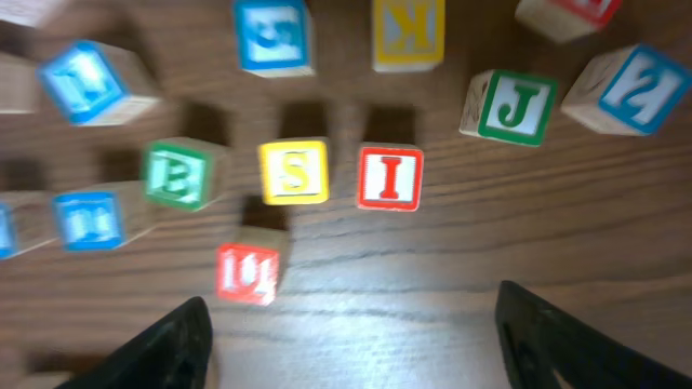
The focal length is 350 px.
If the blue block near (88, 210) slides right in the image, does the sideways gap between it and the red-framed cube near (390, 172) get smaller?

Yes

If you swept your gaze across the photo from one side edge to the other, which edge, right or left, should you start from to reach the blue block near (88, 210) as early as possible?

Left

